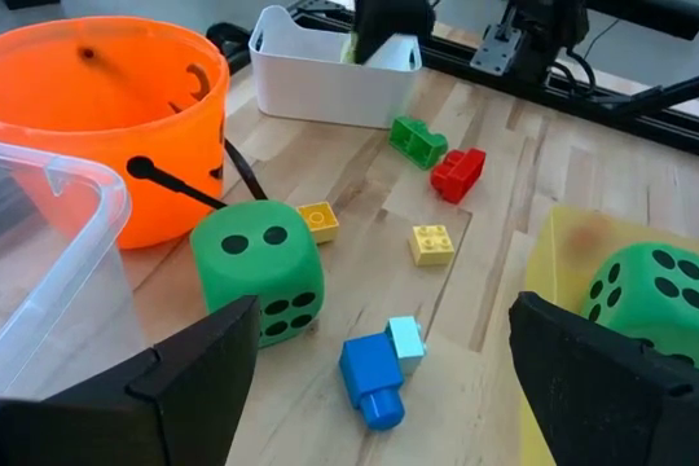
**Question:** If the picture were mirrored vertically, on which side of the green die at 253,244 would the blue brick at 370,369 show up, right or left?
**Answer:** Right

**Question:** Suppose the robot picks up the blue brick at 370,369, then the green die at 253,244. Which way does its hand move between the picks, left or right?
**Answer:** Left

